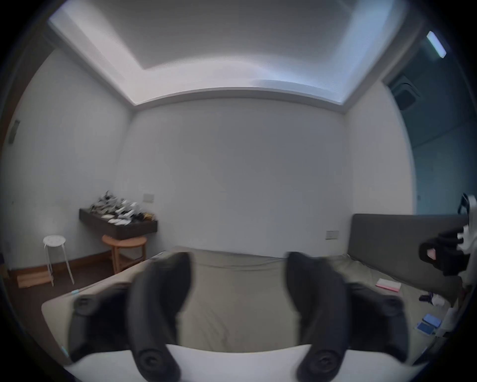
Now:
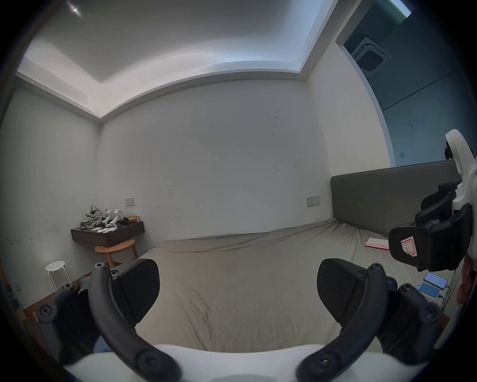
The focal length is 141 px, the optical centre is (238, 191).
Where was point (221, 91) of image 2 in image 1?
[262, 108]
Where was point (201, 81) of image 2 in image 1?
[245, 94]
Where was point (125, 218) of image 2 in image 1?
[140, 214]
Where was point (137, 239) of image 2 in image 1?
[148, 238]
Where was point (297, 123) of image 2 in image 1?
[330, 155]
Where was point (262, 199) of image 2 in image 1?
[285, 225]
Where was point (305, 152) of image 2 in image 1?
[334, 186]
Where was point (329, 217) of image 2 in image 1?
[344, 253]
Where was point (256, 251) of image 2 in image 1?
[273, 277]
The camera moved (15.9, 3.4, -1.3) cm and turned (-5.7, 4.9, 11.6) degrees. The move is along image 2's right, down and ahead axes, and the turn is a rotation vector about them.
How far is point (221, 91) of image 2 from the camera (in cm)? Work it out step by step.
In image 1: (262, 108)
Lens distortion: too large to triangulate
Depth ≈ 144.6 cm
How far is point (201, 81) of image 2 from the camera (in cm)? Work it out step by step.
In image 1: (245, 94)
Lens distortion: too large to triangulate
Depth ≈ 137.0 cm
